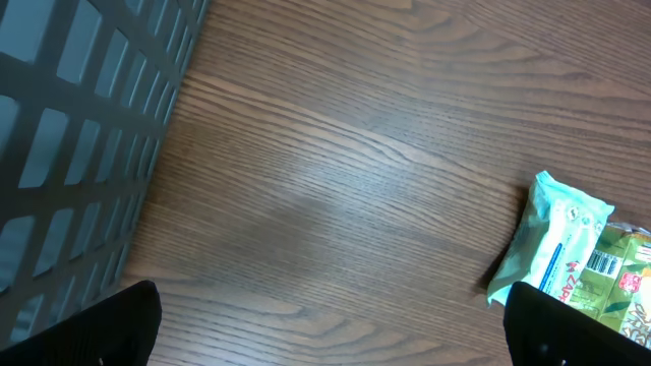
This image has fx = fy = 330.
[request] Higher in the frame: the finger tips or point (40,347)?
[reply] the finger tips
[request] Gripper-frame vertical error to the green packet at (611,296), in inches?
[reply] down by 5.7 inches
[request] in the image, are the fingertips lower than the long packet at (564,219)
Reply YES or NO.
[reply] YES
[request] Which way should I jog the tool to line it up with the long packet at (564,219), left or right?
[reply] right
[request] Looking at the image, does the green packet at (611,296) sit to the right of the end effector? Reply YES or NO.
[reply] YES
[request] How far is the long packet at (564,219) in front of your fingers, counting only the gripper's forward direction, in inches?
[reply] roughly 6.4 inches
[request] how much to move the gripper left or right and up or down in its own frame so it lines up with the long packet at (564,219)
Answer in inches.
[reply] right by 7.8 inches, down by 2.9 inches
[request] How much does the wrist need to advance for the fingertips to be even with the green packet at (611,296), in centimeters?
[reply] roughly 14.6 centimeters
